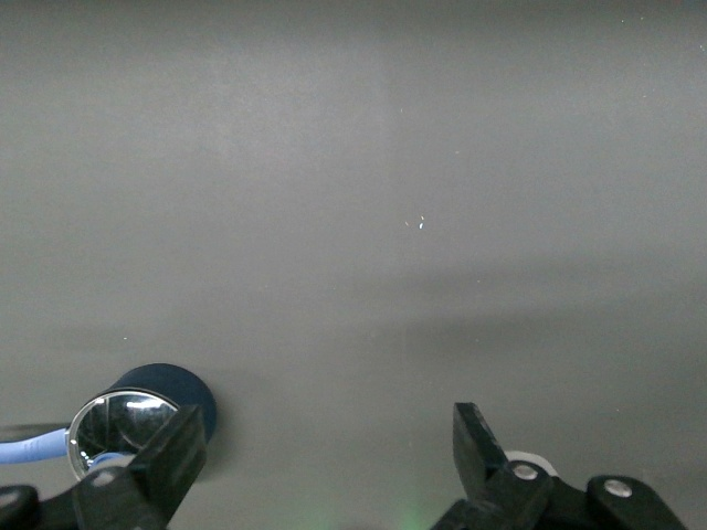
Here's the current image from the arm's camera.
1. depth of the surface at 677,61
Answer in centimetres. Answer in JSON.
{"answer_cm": 53}
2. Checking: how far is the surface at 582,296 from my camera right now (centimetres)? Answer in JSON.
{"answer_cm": 60}
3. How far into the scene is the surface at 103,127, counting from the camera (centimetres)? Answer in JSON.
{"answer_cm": 55}
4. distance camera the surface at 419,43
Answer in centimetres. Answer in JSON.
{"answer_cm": 52}
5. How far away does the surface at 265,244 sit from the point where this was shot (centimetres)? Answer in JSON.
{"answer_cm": 58}
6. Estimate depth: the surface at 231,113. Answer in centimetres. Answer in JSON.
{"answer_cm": 54}
